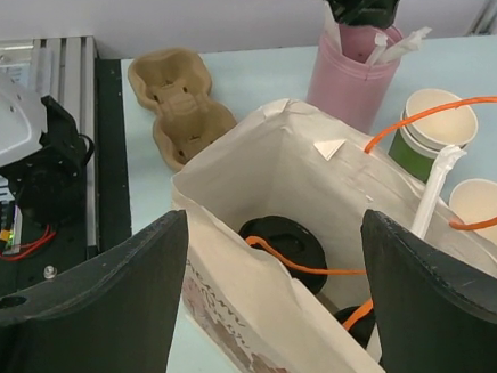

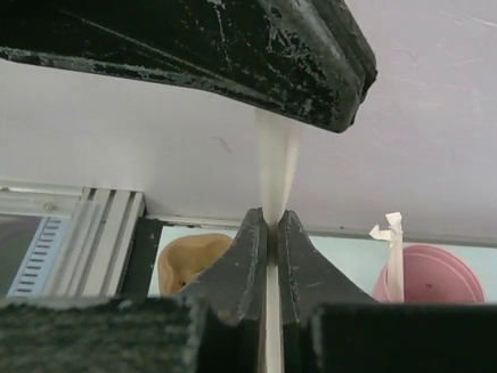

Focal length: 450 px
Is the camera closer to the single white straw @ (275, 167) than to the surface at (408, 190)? yes
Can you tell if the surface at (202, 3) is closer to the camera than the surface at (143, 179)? yes
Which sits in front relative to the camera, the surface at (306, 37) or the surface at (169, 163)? the surface at (306, 37)
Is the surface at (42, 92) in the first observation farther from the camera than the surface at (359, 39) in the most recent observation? yes
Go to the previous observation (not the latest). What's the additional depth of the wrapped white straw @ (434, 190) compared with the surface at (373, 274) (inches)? 5.7 inches
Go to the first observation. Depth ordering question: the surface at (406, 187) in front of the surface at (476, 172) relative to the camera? yes
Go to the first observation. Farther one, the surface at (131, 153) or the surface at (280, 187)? the surface at (131, 153)
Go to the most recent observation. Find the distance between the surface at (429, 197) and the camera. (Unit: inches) 26.0 inches
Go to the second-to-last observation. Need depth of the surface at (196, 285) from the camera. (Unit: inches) 14.1 inches
